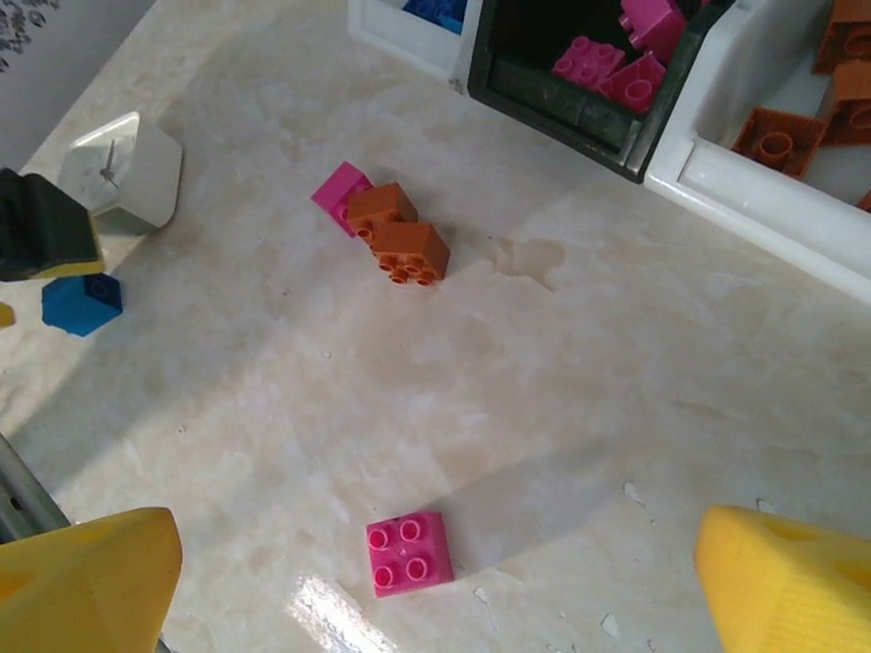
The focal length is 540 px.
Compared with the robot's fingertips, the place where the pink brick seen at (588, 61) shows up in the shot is higher.
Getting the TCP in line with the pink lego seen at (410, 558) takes 0.01 m left and 0.12 m down.
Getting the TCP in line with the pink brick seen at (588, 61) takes 0.09 m right and 0.08 m up.
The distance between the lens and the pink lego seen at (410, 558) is 0.24 m.
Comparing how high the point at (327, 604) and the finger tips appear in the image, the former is lower.
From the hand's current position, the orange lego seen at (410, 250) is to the left.
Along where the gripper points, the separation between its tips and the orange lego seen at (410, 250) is 0.20 m.
